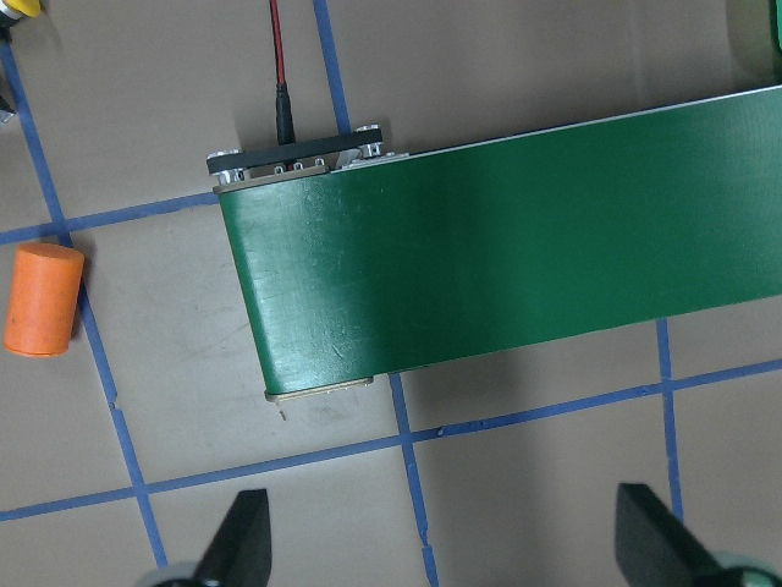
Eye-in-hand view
Q: If the gripper were to line up with the orange cylinder @ (47, 269), would it shift left or right?
A: Left.
Q: Find the depth of the orange cylinder @ (47, 269).
A: 0.418 m.
